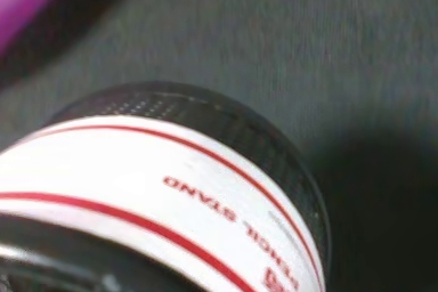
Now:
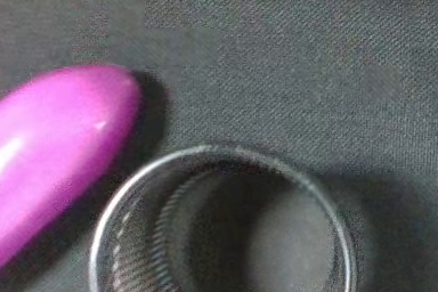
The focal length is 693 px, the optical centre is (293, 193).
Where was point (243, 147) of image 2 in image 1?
out of view
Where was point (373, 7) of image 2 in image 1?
out of view
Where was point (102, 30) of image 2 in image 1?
out of view
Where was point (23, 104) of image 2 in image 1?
out of view
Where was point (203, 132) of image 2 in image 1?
out of view
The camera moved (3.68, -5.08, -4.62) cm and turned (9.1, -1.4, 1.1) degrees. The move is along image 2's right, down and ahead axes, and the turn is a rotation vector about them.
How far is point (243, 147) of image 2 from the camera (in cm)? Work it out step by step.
Match in image 1: out of view, so can't triangulate
Depth ≈ 24.1 cm
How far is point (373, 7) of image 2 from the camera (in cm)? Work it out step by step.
Match in image 1: out of view, so can't triangulate
Depth ≈ 33.2 cm
